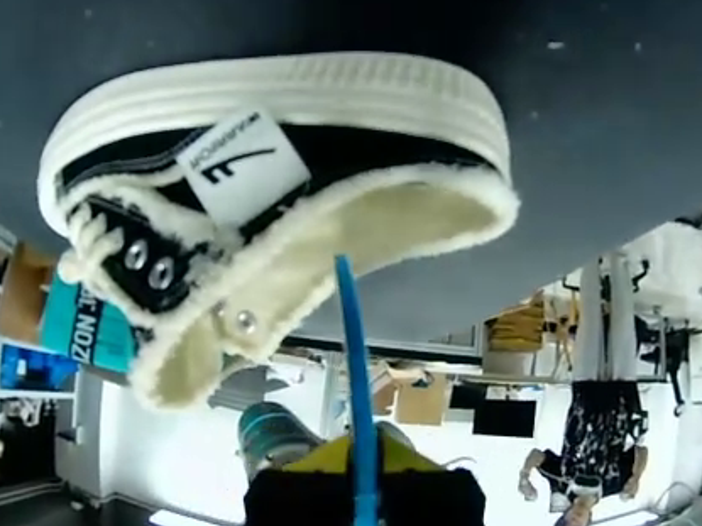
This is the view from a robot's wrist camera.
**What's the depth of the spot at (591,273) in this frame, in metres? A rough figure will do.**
1.63 m.

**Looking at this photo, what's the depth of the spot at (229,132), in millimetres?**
The camera is 109 mm from the spot at (229,132).

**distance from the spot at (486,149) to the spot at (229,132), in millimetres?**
Somewhere around 87 mm.

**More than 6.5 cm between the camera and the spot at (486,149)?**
yes

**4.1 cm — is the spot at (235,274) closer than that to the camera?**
no

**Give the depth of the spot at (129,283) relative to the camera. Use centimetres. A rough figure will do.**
The depth is 11 cm.

